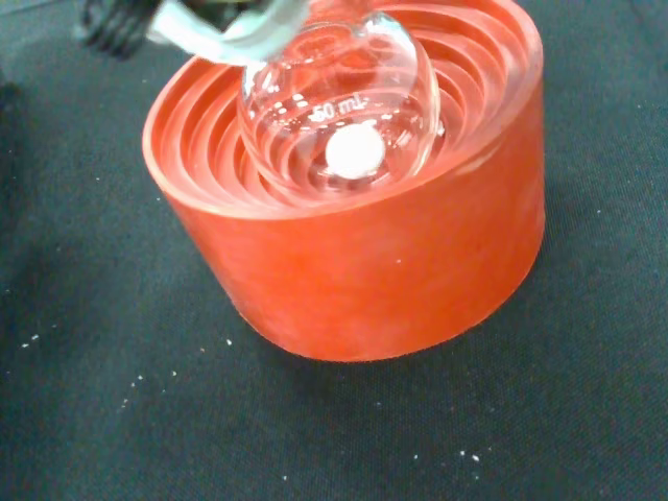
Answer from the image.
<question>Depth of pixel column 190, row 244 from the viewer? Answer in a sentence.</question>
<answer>Its depth is about 7.8 inches.</answer>
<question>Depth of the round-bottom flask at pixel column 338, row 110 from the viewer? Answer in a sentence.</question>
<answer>Its depth is about 5.9 inches.</answer>
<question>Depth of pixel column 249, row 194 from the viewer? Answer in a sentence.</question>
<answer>Its depth is about 6.0 inches.</answer>
